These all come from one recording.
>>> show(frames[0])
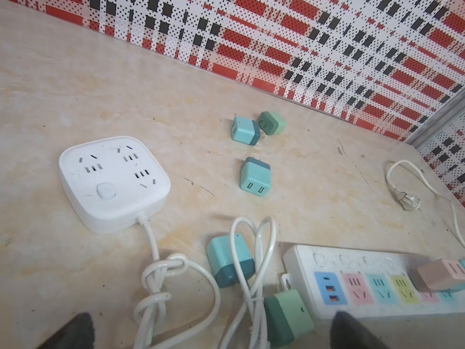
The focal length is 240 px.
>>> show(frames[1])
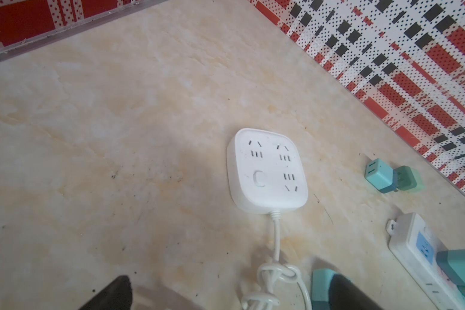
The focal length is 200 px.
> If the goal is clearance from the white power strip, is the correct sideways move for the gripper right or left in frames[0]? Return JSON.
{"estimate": "left"}
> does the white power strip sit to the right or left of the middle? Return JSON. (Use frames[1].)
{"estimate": "right"}
